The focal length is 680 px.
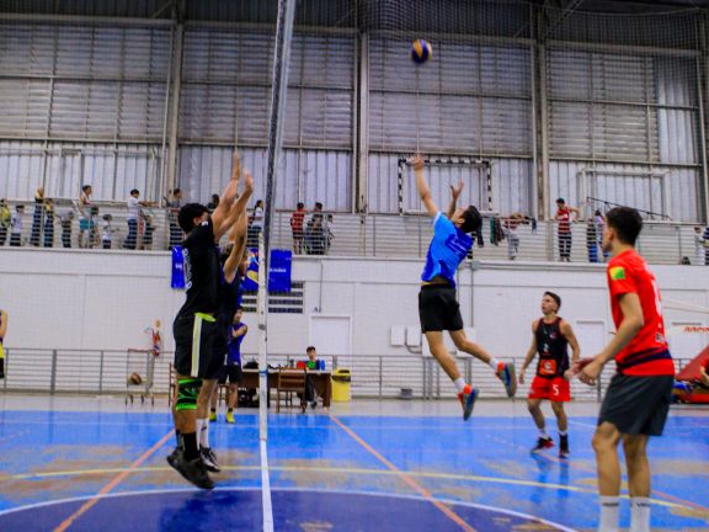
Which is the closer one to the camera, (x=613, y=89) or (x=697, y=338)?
(x=697, y=338)

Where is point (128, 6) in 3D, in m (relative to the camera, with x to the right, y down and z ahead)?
(-8.52, -9.77, 25.51)

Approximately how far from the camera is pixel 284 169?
25.3m

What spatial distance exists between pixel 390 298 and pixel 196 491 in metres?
15.5

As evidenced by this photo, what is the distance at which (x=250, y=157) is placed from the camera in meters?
25.2

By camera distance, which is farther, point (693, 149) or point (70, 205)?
point (693, 149)

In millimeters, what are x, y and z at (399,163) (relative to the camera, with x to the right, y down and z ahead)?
(1670, -3826, 25382)

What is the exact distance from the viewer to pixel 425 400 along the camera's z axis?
19.9 meters

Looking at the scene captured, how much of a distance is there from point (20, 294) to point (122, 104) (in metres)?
8.56

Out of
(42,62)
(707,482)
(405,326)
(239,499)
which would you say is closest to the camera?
(239,499)

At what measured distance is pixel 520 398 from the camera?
2139 cm

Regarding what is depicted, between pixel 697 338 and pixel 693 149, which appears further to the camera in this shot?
pixel 693 149

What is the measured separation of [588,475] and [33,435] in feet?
24.3

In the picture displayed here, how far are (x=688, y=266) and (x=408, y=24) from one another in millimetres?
13197

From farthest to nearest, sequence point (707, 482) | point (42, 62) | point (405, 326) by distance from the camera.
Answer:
point (42, 62) > point (405, 326) > point (707, 482)

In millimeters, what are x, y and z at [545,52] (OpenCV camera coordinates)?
(7478, -8347, 26764)

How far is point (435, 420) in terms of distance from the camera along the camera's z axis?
13456 mm

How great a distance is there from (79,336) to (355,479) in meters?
15.9

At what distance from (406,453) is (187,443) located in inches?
143

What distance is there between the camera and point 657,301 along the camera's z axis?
14.2 ft

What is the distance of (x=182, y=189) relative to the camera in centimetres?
2480

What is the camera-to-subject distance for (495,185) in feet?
84.8

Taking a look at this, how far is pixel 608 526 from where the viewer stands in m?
3.99
